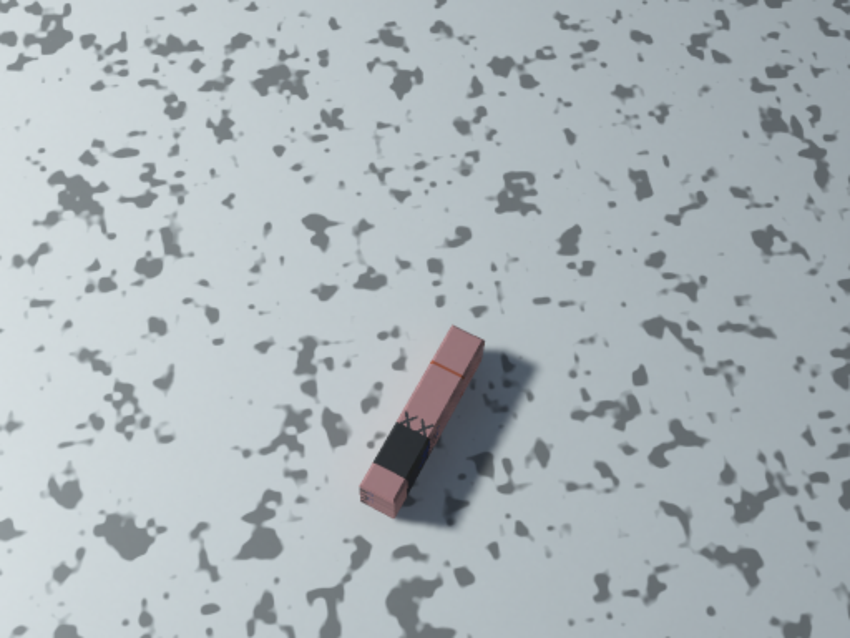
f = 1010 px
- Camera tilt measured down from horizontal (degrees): 63°
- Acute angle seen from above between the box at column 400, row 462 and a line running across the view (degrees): 62°
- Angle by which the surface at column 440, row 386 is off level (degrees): 0°
